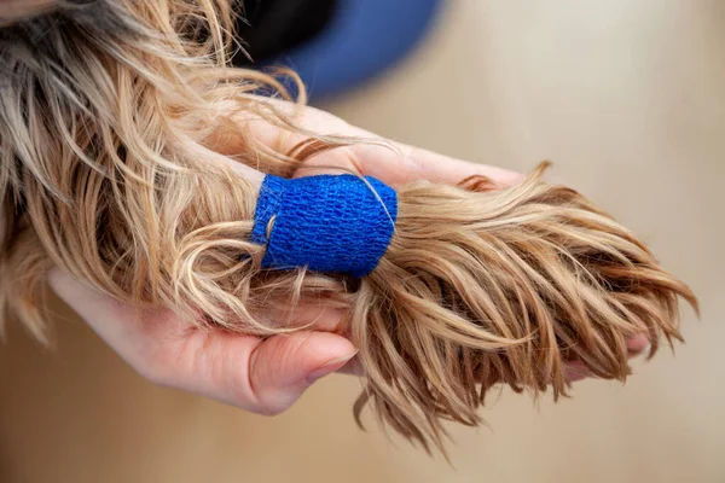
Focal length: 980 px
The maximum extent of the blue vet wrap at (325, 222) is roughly 1.9 inches.
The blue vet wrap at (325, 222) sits 13.0 inches from the camera.
